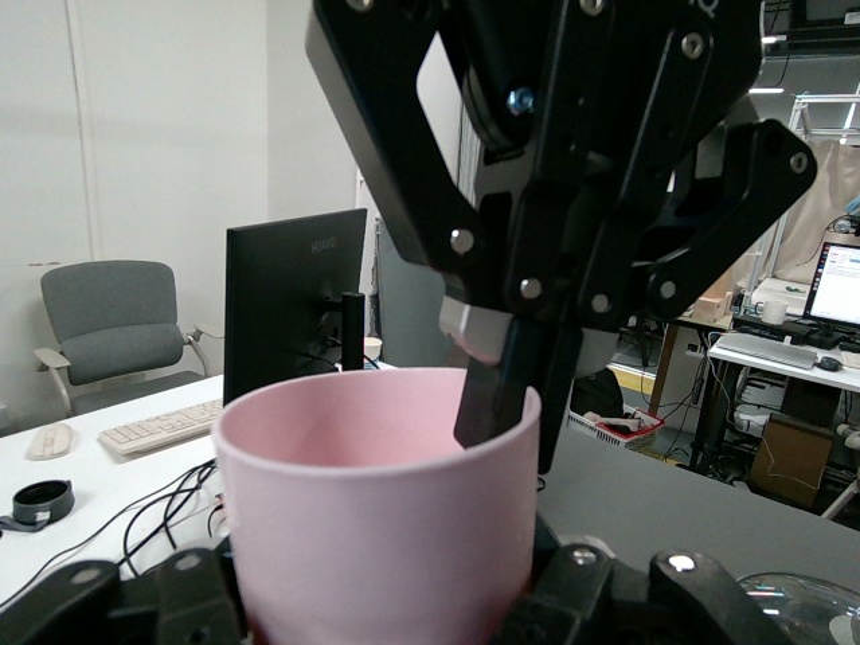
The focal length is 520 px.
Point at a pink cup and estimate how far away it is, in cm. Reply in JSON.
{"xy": [378, 534], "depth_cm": 8.3}
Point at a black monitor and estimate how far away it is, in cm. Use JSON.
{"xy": [293, 269], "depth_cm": 83.1}
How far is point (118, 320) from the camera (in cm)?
197.9
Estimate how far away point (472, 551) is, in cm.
9.0
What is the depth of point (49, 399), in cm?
200.4
